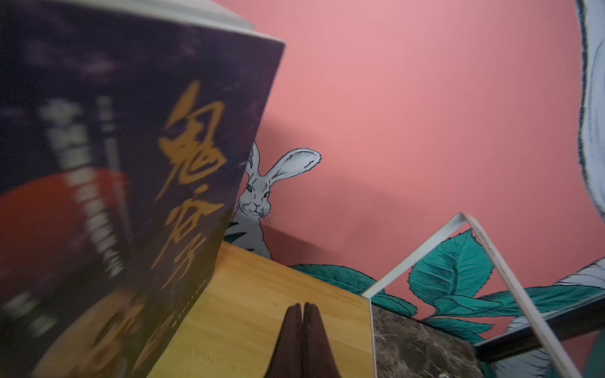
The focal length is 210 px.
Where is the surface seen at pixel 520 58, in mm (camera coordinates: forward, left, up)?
(242, -252, 148)

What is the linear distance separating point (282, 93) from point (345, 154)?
0.426 feet

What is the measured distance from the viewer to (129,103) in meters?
0.056

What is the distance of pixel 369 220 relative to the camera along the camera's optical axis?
0.405 metres

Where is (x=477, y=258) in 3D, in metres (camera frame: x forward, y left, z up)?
(0.409, -0.345, -0.112)

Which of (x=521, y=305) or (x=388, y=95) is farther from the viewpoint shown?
(x=388, y=95)

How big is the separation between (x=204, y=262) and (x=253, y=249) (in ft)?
1.088

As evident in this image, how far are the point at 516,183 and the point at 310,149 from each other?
1.030ft

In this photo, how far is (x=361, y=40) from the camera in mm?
258

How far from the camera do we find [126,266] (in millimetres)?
87

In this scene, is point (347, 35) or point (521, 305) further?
point (347, 35)

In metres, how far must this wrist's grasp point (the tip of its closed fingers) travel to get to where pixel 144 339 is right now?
0.109

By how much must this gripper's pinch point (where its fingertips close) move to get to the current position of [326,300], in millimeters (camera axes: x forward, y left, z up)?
(153, -33, -63)

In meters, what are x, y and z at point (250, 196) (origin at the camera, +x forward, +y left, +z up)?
(0.414, 0.094, -0.002)

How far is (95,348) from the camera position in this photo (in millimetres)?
94

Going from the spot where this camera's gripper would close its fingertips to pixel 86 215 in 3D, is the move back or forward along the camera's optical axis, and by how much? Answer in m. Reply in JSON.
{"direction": "back", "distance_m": 0.033}

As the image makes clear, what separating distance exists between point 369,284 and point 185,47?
0.537 m

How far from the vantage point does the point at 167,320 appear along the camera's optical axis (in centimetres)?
15.4

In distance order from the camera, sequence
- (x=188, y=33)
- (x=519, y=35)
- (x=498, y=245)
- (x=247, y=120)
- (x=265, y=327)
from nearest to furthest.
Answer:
1. (x=188, y=33)
2. (x=247, y=120)
3. (x=265, y=327)
4. (x=519, y=35)
5. (x=498, y=245)

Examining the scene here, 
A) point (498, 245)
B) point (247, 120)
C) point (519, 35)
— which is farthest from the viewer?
point (498, 245)

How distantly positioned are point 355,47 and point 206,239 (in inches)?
10.50

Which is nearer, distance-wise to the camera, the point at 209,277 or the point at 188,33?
the point at 188,33

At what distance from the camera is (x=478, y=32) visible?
9.32 inches

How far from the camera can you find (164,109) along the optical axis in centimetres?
6.6

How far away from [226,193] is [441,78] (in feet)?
0.958

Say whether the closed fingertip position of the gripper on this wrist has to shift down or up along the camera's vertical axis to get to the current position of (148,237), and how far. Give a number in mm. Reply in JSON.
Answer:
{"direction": "up", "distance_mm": 34}

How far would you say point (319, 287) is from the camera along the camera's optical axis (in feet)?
0.838
